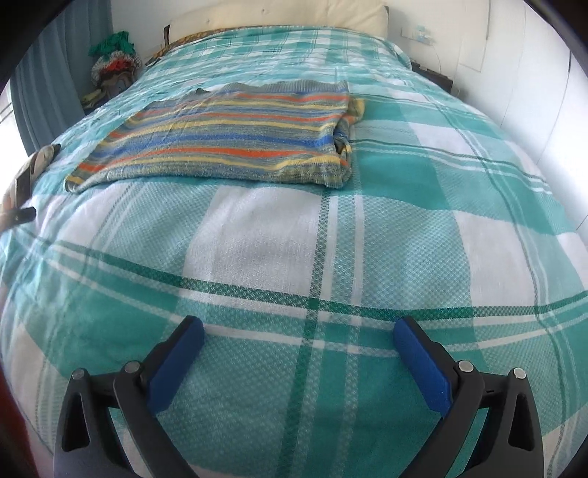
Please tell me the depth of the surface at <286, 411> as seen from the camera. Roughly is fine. around 8 cm
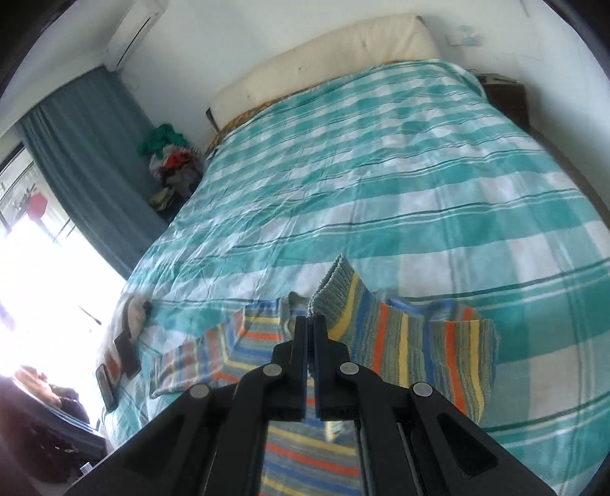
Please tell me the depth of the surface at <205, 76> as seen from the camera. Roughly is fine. around 132 cm
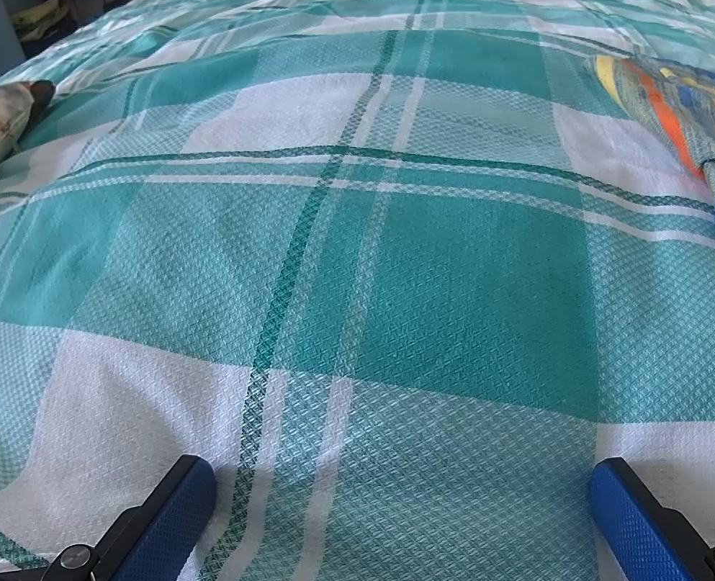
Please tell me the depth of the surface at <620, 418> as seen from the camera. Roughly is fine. around 9 cm
